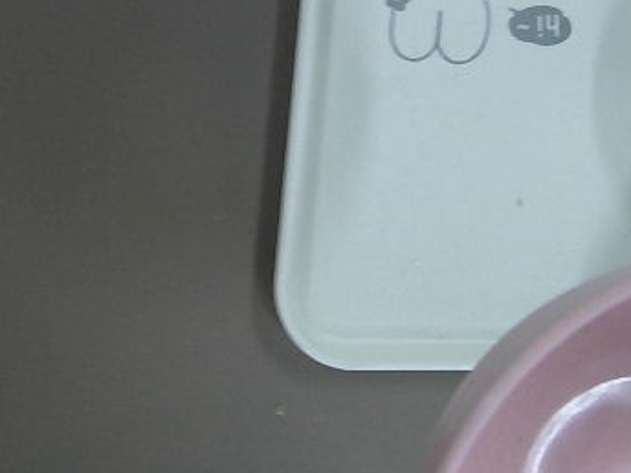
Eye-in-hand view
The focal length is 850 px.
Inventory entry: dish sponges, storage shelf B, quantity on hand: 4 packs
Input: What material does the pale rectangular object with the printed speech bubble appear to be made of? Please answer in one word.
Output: Plastic
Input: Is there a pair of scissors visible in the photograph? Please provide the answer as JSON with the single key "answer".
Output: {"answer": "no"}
Input: How far back from the lens is the tray at 365,257, in millimeters? Use a full sentence.
Output: The camera is separated from the tray at 365,257 by 329 mm.
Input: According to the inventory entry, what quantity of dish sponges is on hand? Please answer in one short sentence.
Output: There are 4 packs of dish sponges on hand.
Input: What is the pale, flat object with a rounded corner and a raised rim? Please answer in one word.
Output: Tray
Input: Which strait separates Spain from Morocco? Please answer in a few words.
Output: The Strait of Gibraltar
